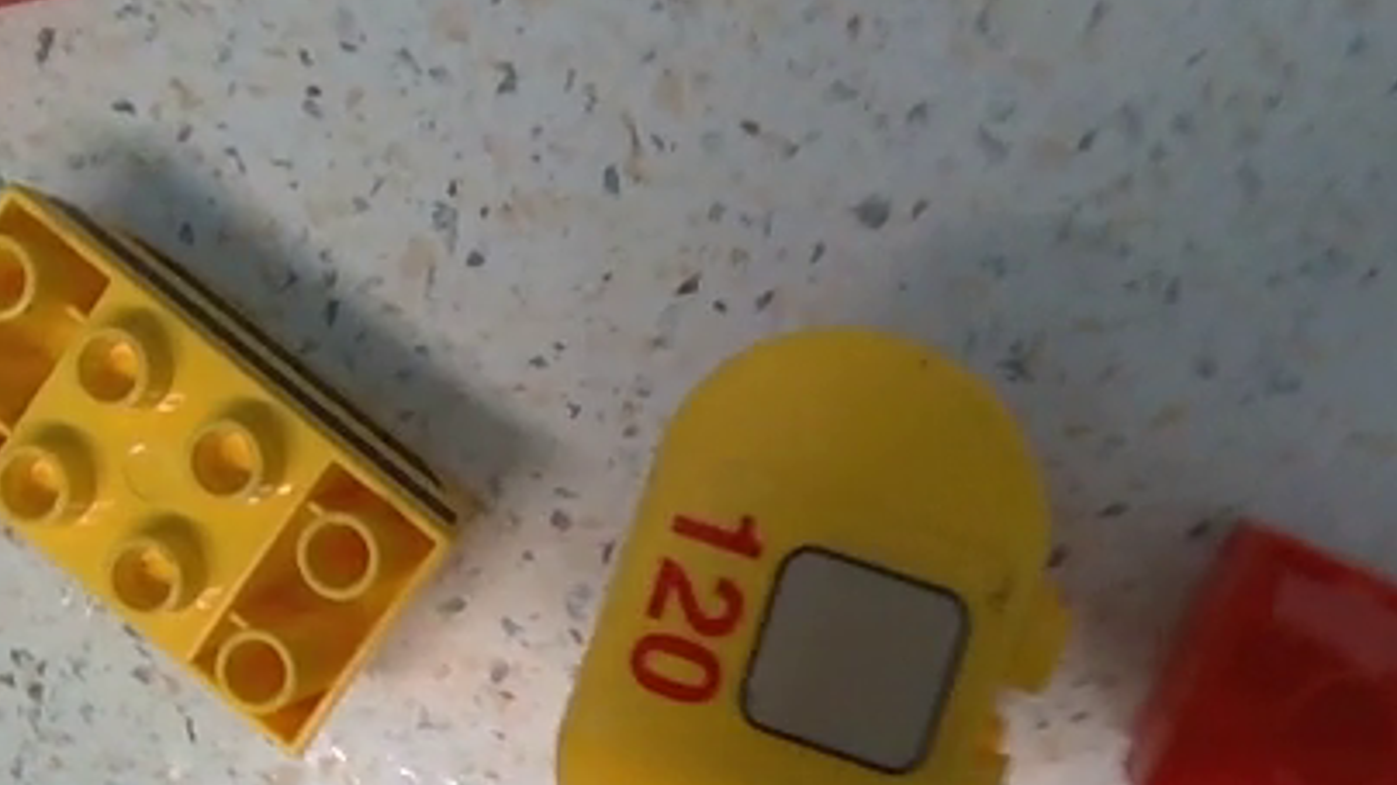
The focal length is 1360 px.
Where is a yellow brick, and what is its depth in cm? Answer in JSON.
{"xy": [219, 496], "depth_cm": 14.3}
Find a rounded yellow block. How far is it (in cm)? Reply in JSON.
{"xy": [824, 606], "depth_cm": 12.8}
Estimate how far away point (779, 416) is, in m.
0.127
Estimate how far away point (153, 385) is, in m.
0.144
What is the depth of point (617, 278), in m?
0.160
